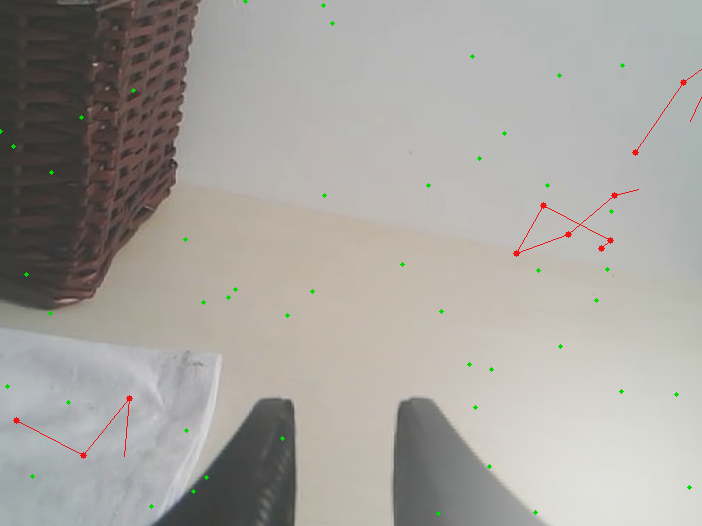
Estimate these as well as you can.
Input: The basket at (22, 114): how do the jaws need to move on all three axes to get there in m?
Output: Looks like 0.179 meters to the left, 0.008 meters up and 0.304 meters forward.
